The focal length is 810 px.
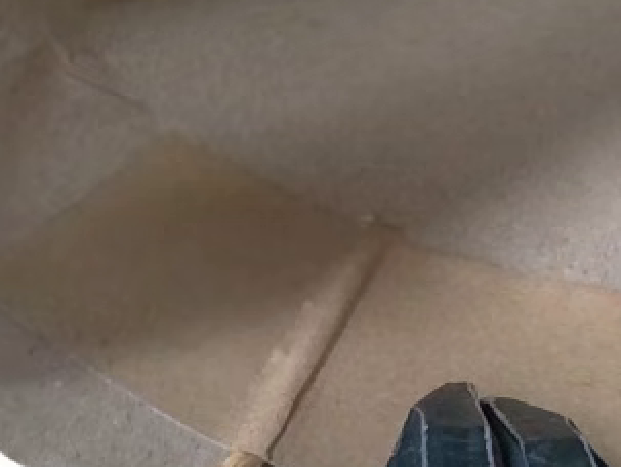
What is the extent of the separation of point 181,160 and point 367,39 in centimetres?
4.4

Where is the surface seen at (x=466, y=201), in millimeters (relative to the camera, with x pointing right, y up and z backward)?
(27, 5, -141)

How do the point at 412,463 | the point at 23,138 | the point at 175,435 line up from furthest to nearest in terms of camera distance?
1. the point at 23,138
2. the point at 175,435
3. the point at 412,463

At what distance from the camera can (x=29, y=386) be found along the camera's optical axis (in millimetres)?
115

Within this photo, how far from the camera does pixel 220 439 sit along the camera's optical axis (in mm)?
106

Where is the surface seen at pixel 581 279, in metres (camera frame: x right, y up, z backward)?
(0.044, -0.007, -0.128)

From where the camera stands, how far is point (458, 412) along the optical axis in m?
0.080

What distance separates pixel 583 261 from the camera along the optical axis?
130mm

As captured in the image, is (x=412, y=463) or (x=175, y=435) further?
(x=175, y=435)

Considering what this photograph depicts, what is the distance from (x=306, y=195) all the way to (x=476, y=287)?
3.7 centimetres

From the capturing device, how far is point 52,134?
151 mm

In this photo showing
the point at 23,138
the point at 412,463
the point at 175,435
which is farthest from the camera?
the point at 23,138

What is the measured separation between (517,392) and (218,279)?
0.164ft

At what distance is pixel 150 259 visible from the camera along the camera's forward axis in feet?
0.438

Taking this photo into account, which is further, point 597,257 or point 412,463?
point 597,257

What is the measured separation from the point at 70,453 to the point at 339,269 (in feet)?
0.163

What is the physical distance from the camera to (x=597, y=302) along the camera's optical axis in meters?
0.124

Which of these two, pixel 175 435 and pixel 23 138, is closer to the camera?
pixel 175 435

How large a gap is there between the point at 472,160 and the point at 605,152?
2.3 cm

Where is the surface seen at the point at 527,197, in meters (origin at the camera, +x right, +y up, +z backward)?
(0.037, 0.006, -0.138)

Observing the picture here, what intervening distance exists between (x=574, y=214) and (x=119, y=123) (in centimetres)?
8.4

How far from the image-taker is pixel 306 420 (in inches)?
4.22

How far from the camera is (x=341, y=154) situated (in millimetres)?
150
